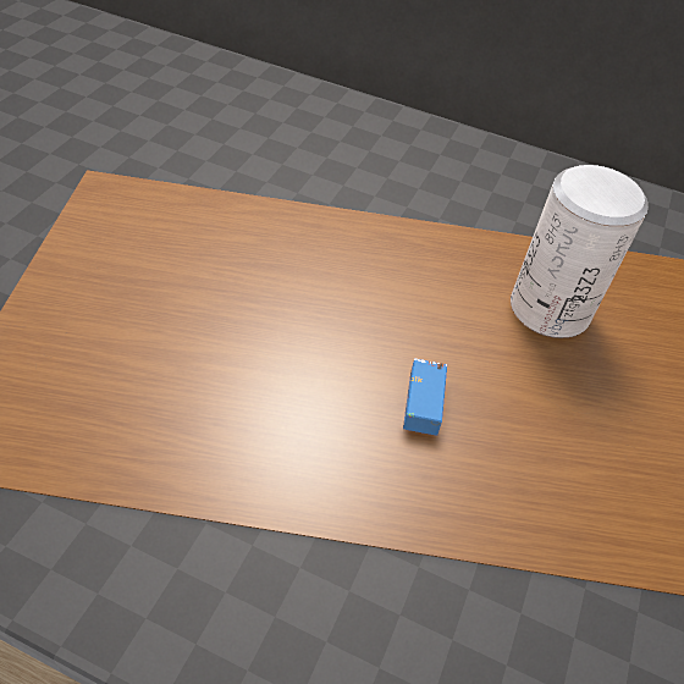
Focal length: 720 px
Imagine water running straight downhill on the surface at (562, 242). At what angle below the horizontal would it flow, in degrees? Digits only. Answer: 90
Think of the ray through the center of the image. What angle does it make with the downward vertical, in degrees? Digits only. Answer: 41
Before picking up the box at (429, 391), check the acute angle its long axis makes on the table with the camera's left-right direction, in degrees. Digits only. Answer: 80
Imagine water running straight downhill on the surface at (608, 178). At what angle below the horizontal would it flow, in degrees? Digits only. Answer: 0
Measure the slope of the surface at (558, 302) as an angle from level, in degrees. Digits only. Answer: 90
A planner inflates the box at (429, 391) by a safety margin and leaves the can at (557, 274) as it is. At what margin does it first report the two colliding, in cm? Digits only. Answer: 8.9
